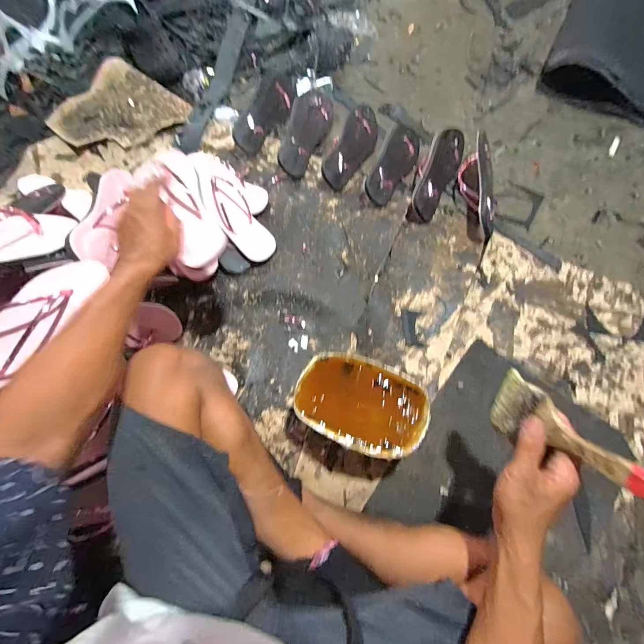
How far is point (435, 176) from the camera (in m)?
0.689
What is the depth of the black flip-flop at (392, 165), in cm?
72.4
